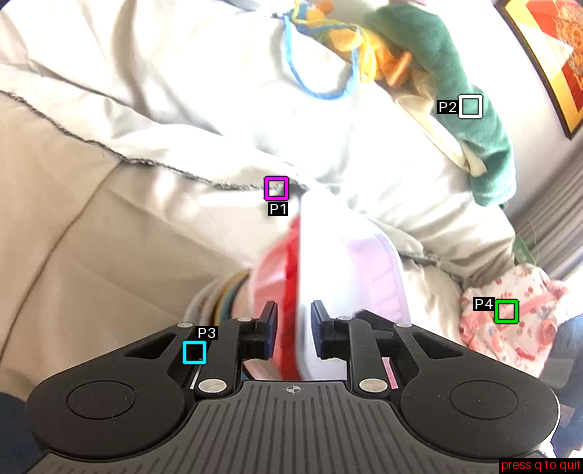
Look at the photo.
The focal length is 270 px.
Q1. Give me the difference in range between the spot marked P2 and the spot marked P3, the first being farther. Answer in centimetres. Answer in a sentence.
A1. The front-to-back separation from the spot marked P3 back to the spot marked P2 is 31.9 cm.

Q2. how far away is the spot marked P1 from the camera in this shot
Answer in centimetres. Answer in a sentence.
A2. The camera sees the spot marked P1 at a depth of 45.7 cm.

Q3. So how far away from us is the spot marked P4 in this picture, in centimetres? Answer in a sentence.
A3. In camera coordinates, the spot marked P4 has a depth of 59.1 cm.

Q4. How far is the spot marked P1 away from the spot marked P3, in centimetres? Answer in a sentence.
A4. The real-world distance between the spot marked P1 and the spot marked P3 is approximately 39.4 cm.

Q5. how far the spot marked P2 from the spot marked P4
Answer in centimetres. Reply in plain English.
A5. Straight-line distance, the spot marked P2 to the spot marked P4: 57.6 cm.

